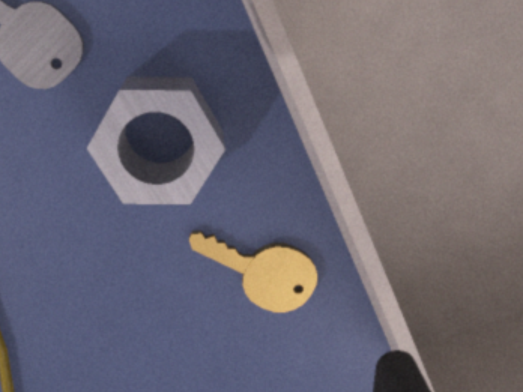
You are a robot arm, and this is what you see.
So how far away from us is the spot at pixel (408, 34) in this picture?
Depth: 19.4 cm.
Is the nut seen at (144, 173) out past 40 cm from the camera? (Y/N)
N
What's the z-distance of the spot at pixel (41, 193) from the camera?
It's 20.6 cm away.
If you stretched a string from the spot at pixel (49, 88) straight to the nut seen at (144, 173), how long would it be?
Just about 4.4 cm.
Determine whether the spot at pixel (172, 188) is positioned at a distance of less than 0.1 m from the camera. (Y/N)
N
